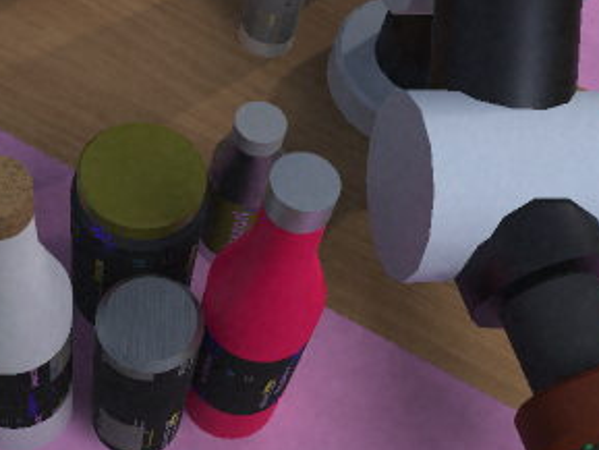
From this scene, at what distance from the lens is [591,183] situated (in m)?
0.49

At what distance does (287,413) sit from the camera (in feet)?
1.90

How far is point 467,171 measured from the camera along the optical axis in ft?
1.57

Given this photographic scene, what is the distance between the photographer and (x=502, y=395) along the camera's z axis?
615 mm

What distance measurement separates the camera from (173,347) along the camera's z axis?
44.0cm

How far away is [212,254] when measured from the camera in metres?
0.61

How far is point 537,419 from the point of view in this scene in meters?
0.46

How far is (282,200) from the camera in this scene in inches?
14.92

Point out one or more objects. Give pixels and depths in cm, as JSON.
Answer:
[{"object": "can", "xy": [144, 361], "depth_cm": 43.4}, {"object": "bottle", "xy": [264, 301], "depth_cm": 43.1}]
